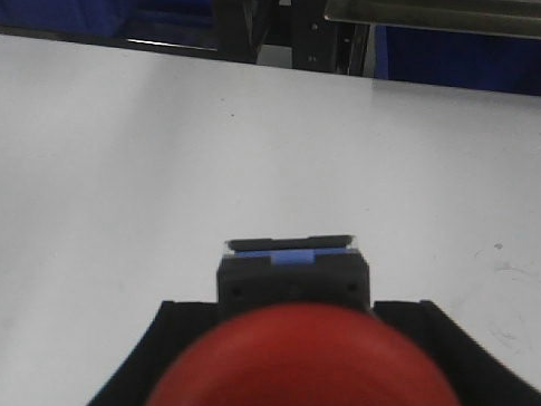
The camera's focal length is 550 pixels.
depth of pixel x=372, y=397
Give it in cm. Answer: around 7.5 centimeters
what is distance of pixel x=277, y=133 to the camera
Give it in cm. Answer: around 50.9 centimeters
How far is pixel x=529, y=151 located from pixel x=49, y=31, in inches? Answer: around 21.5 inches
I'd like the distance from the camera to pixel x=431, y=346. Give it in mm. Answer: around 108 millimeters
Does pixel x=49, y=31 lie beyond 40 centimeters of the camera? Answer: yes
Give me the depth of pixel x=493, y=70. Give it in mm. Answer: around 1048 millimeters
